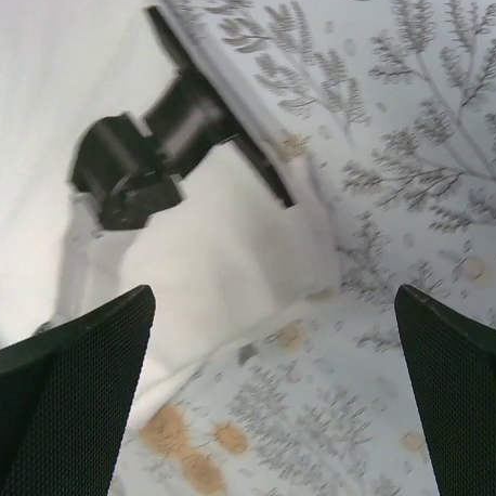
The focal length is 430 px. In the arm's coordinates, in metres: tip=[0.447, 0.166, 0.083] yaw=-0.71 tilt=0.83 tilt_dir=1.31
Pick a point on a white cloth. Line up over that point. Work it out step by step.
White cloth: pixel (59, 54)
Where the gripper would land: (328, 264)
Offset right in the image ≈ -0.145 m
Offset up in the image ≈ 0.106 m
Image right, in the arm's axes = (cos(yaw), sin(yaw)) = (cos(-0.71), sin(-0.71)) = (0.758, -0.652)
Image up, in the arm's axes = (-sin(yaw), cos(yaw)) = (0.652, 0.758)
Move = offset right * image right + offset up * image up = -0.145 * (0.758, -0.652) + 0.106 * (0.652, 0.758) = (-0.041, 0.175) m
New position = tip + move = (0.447, 0.166) + (-0.041, 0.175) = (0.406, 0.341) m
Distance to move = sqrt((-0.041)^2 + 0.175^2) = 0.180 m
Already lined up (within 0.02 m)? 0.180 >= 0.02, so no
